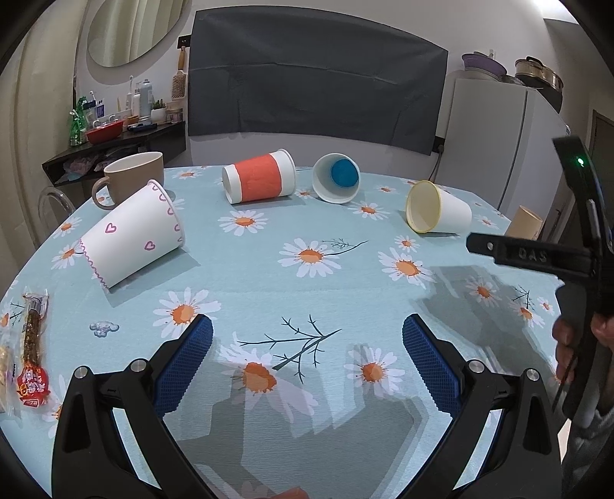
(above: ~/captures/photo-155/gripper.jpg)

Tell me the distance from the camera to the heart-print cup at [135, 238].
About 15.6 cm.
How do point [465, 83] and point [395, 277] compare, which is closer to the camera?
Point [395, 277], by the look of it.
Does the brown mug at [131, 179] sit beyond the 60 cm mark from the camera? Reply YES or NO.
NO
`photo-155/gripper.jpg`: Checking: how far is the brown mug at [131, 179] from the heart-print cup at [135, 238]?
roughly 15.4 cm
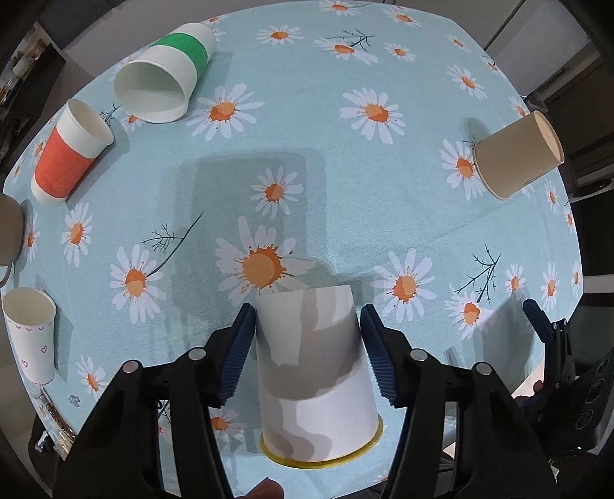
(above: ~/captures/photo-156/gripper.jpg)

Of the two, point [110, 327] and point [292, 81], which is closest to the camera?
Going with point [110, 327].
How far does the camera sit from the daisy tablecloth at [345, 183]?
The depth is 16.6 cm.
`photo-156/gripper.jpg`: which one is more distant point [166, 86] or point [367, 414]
It's point [166, 86].
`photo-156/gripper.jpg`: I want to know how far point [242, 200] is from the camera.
I'd say 16.0 cm.
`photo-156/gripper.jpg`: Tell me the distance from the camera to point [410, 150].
I'd say 17.4 cm.
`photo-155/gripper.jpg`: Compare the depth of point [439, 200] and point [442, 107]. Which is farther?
Point [442, 107].
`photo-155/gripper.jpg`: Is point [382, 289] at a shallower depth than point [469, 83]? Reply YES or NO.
YES
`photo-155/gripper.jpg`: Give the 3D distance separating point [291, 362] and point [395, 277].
Best guess: 13.5 cm.
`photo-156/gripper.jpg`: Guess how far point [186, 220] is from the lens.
That's 15.6 cm.
